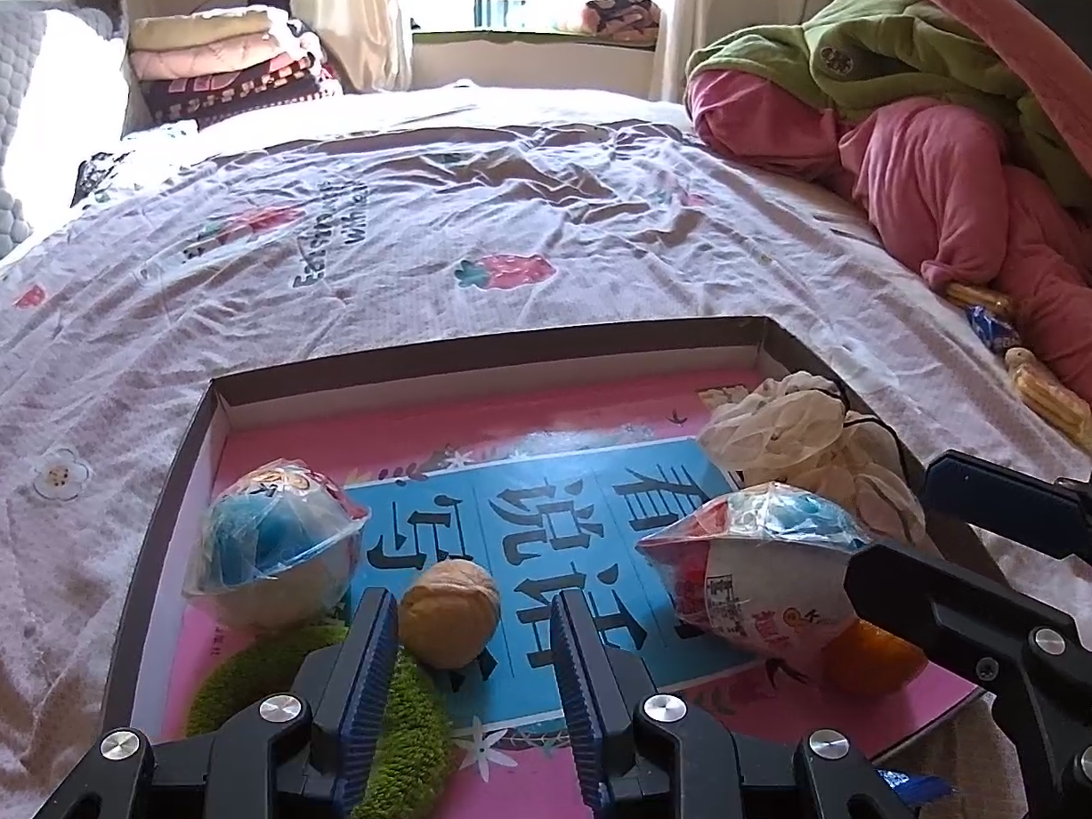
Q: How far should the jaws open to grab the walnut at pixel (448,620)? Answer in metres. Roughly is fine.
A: 0.03 m.
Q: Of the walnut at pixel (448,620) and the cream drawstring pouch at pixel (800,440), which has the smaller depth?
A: The walnut.
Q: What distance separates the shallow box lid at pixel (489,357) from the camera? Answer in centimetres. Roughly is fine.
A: 27 cm.
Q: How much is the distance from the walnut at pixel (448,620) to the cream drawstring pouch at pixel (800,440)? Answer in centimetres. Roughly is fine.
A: 14 cm.
